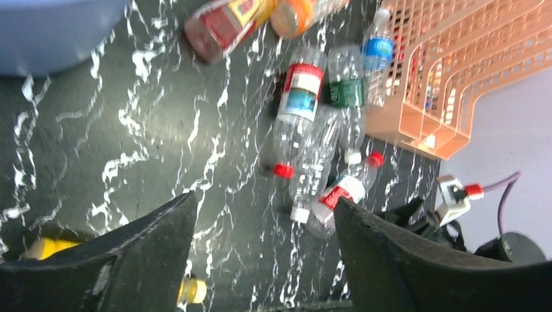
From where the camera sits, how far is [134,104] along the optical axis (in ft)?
1.25

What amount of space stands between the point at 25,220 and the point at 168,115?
209 millimetres

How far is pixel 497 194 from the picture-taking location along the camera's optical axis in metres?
0.77

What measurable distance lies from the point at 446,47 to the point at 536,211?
460 mm

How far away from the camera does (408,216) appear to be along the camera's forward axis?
0.50m

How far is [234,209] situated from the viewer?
47.4 centimetres

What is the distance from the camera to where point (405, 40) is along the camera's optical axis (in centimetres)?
62.5

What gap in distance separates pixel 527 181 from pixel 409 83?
398mm

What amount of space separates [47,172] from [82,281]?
14.07 inches

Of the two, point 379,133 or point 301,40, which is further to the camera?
point 379,133

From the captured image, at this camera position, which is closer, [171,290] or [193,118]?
[171,290]

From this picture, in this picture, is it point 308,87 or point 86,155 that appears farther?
point 308,87

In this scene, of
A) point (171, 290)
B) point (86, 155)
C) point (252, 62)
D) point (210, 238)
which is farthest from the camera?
point (252, 62)

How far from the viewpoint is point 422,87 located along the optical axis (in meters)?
0.66

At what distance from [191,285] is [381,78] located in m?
0.53

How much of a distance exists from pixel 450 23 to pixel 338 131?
0.30 meters

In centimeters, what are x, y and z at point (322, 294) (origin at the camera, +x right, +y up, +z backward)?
(9.6, -28.6, -59.8)

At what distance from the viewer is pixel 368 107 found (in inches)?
25.75

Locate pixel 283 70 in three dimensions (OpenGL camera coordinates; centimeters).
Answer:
(1.4, 15.5, -52.5)

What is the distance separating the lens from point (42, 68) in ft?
0.97

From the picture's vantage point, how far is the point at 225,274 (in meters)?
0.47

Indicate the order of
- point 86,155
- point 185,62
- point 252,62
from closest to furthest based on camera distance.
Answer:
1. point 86,155
2. point 185,62
3. point 252,62

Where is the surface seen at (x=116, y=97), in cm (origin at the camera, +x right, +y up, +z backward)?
(-20.7, 7.6, -36.9)
